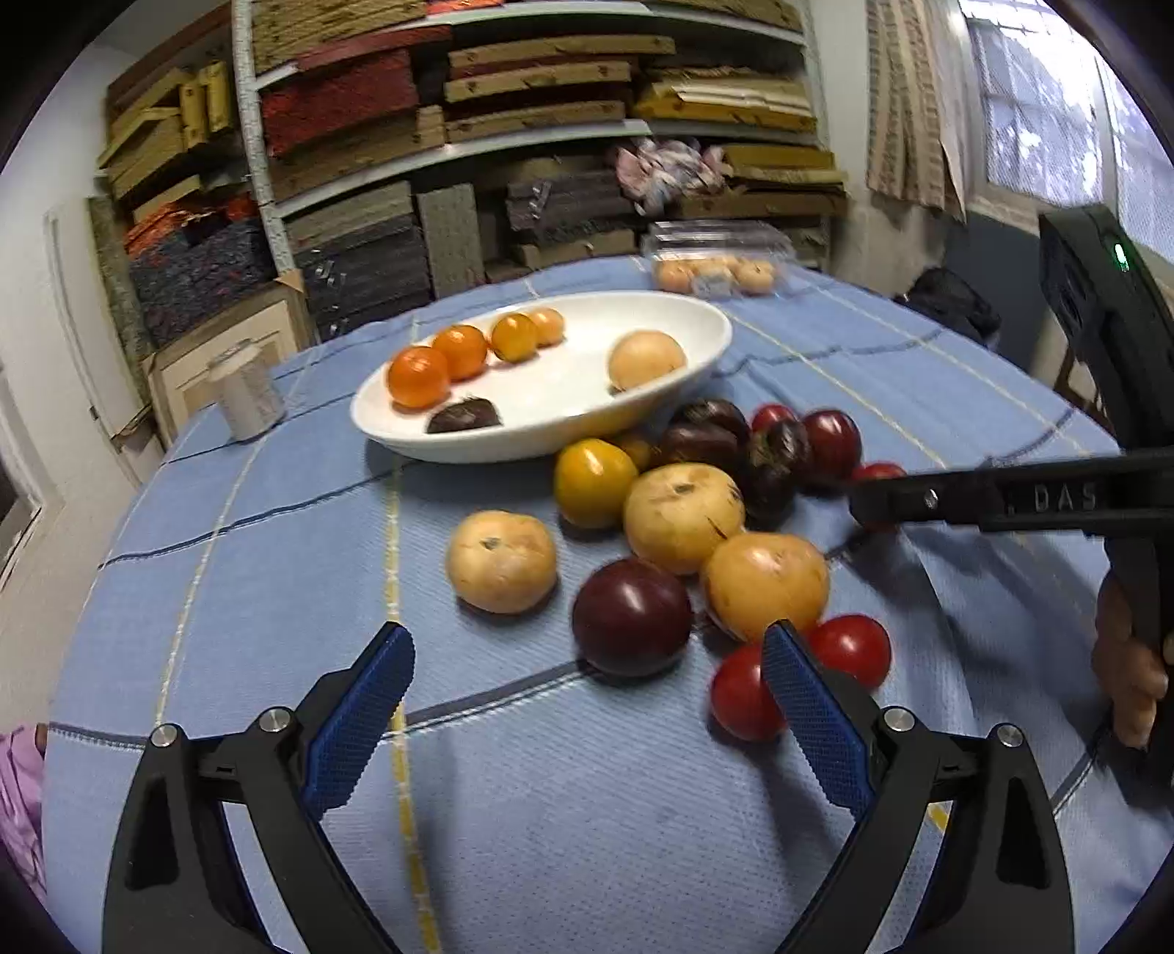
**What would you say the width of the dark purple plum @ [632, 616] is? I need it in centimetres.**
Just about 3.8 cm.

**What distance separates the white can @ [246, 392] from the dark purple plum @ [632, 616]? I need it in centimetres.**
Just about 40.8 cm.

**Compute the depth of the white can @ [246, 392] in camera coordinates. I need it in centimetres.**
Close to 32.5 cm.

